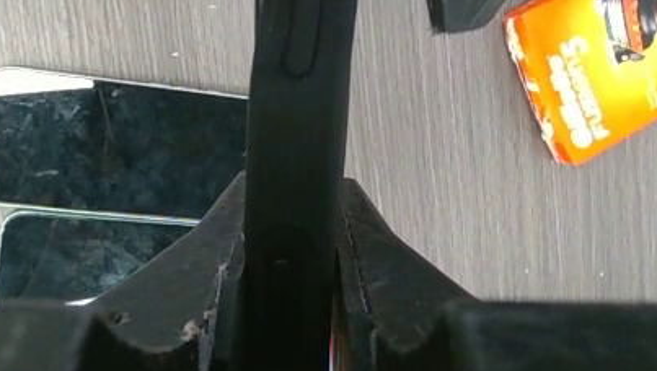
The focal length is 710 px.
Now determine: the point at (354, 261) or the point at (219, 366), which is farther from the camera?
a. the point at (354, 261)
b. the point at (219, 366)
a
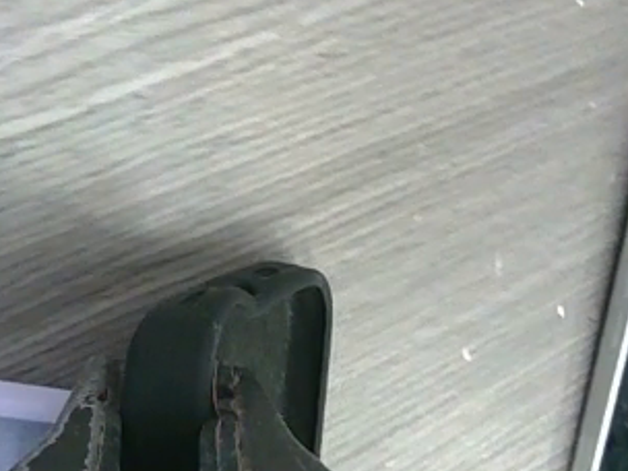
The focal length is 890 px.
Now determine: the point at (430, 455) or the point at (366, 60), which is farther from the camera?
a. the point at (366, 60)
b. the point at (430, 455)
b
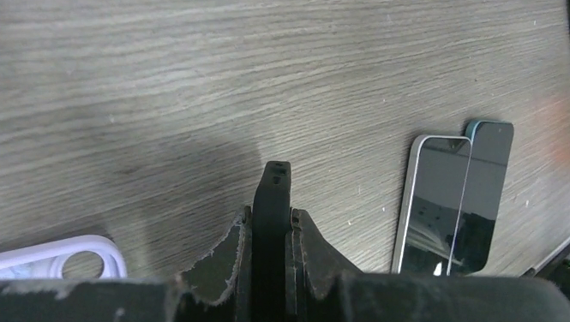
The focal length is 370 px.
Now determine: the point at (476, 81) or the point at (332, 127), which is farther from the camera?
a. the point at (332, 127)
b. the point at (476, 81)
b
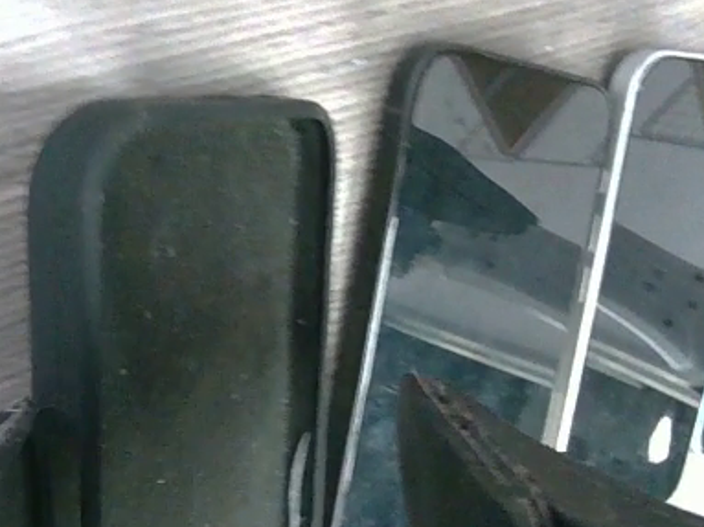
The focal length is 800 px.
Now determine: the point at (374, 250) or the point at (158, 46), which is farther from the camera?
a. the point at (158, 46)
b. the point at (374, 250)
b
